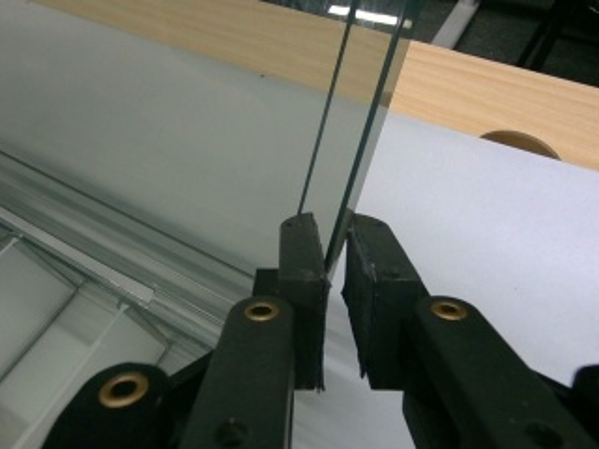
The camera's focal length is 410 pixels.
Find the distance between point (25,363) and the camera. I'd estimate 0.151 meters.
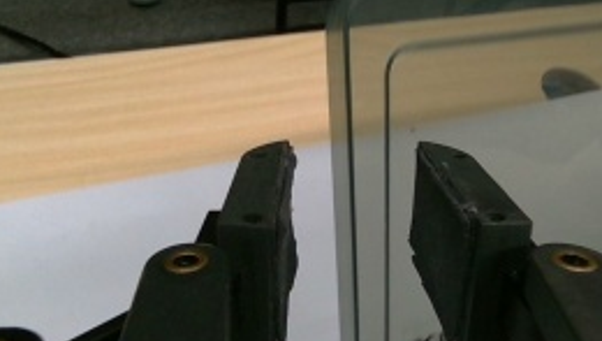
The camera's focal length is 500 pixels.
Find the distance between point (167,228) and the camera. I'd estimate 0.216 meters.
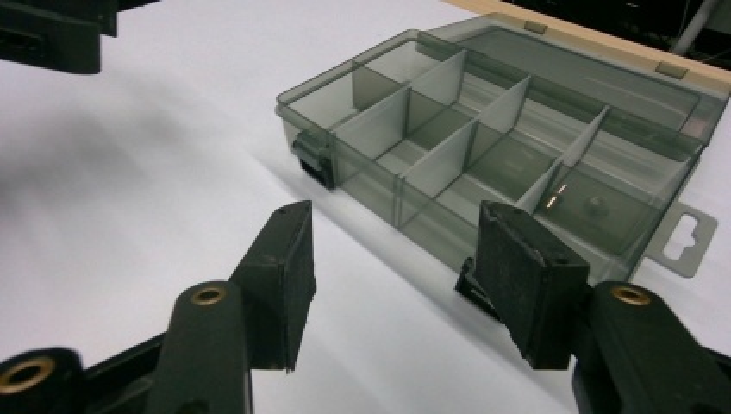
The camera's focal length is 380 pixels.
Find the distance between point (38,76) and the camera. I'd estimate 0.320 meters.
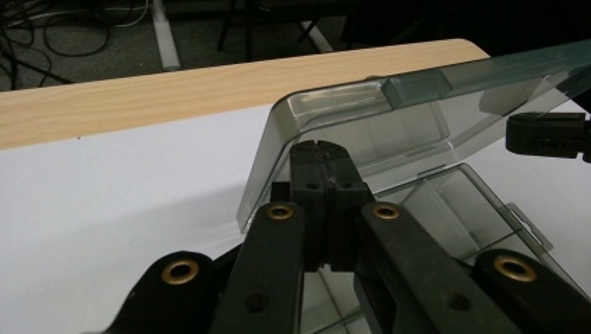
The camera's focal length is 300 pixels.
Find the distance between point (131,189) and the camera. I'd estimate 0.239 meters.
